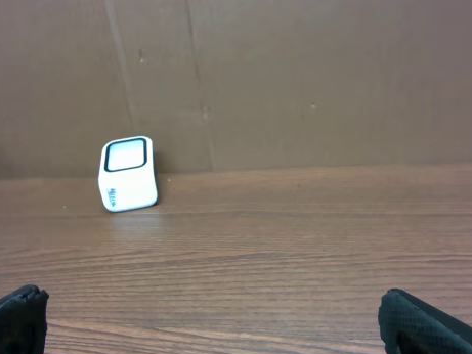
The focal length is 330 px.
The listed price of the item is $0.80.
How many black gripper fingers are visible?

Two black gripper fingers are visible.

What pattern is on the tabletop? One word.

Woodgrain

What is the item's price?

The item's price is $0.80.

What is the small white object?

It looks like a small rounded plastic device with a pale, screen-like panel.

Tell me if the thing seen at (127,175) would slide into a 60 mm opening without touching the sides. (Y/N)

N

